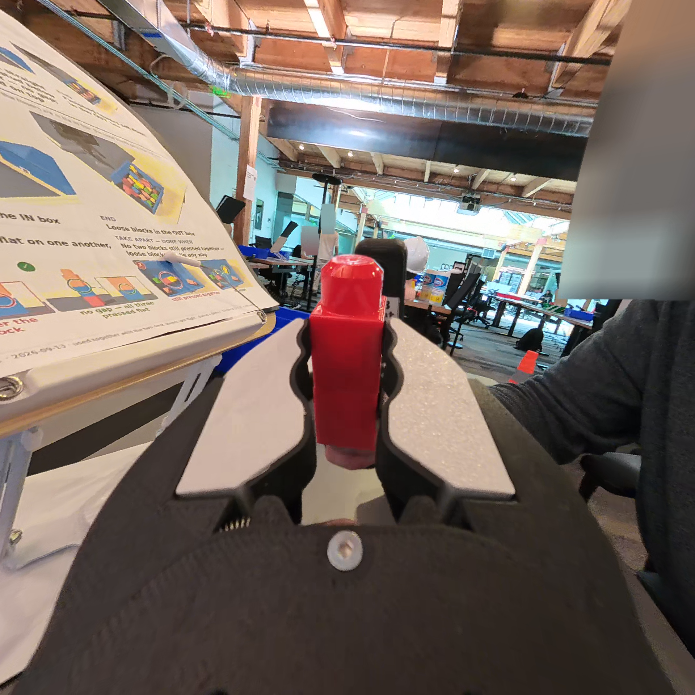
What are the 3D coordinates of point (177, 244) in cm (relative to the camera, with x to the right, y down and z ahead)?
(-15.5, -9.4, 26.6)

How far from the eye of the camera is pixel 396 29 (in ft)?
10.643

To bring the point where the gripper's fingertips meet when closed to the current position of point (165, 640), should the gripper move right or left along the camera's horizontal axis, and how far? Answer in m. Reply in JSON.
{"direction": "left", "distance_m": 0.025}

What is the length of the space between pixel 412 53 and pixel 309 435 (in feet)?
15.632

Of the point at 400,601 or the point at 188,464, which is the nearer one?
the point at 400,601

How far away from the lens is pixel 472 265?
2713mm

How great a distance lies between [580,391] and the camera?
392 mm

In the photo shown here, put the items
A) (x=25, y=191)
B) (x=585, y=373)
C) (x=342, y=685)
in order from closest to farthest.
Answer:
(x=342, y=685) → (x=25, y=191) → (x=585, y=373)

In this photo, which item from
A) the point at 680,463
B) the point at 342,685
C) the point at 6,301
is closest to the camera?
the point at 342,685

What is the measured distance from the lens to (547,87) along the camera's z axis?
3273mm

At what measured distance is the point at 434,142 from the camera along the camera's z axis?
3872 mm

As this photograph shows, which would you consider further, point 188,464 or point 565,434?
point 565,434

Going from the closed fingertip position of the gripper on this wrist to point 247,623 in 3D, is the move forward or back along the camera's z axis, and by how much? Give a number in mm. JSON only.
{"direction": "back", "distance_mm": 101}

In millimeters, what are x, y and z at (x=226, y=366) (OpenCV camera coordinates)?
(-223, 35, 539)

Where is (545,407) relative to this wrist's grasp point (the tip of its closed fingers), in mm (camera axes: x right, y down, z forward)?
(282, 96, 272)

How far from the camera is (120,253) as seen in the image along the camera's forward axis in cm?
20.9

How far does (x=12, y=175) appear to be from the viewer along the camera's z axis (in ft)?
0.572

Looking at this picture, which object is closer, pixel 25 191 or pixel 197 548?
pixel 197 548

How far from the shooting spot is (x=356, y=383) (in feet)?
0.436

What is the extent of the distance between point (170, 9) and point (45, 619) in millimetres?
5270

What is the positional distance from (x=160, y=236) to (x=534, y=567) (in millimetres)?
311

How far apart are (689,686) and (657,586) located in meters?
0.130

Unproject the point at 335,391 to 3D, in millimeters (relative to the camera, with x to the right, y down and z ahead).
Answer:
(-6, 20, 136)

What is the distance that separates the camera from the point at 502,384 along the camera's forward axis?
0.451 m

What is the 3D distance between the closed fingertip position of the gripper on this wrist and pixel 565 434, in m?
0.424

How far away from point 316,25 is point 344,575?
4.373 m

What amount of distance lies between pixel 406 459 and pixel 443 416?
0.060ft
